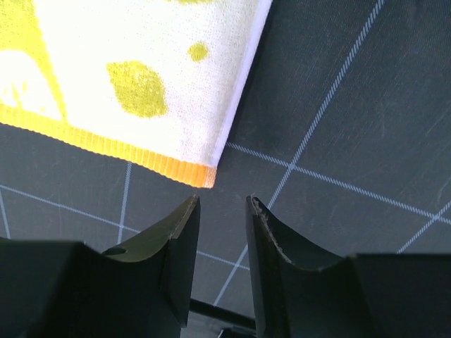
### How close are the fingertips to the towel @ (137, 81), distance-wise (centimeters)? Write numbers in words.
eight centimetres

